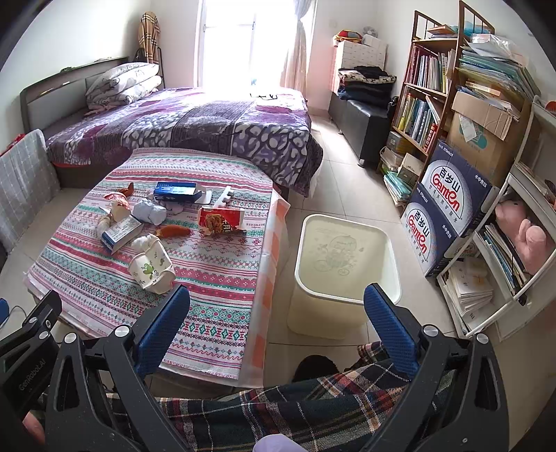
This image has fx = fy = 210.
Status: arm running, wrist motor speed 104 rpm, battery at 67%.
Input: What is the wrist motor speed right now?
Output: 104 rpm
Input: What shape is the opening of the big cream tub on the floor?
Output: Rectangular with rounded corners
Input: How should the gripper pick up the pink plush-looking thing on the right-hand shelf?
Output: Close the jaws gently around its body and lift it clear of the shelf before moving sideways.
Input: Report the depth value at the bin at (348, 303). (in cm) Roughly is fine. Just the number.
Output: 35
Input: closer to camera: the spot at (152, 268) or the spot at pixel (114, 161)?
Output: spot at (152, 268)
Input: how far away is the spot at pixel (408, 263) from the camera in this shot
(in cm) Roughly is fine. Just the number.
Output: 77
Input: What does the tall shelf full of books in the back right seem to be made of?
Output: It seems to be made of wood.
